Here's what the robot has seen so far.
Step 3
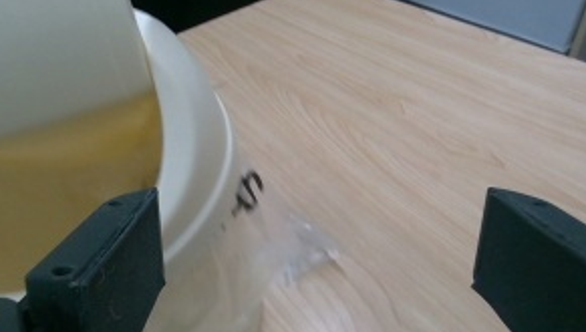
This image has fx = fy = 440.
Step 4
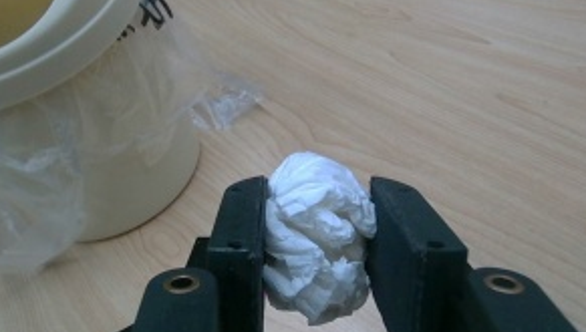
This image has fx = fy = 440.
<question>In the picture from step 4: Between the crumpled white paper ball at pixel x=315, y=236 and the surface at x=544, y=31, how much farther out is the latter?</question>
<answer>The surface at x=544, y=31 is farther by 25.2 cm.</answer>
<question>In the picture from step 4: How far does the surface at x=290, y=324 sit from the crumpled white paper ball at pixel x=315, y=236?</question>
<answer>Estimated: 13.8 cm.</answer>
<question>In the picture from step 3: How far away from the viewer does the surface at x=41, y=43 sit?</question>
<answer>About 11.6 cm.</answer>
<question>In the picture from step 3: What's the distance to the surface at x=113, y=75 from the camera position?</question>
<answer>Roughly 12.9 cm from the viewpoint.</answer>
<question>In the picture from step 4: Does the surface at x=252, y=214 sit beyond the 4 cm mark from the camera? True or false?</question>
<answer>True</answer>
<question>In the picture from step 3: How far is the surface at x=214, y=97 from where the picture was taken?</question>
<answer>16.5 cm.</answer>
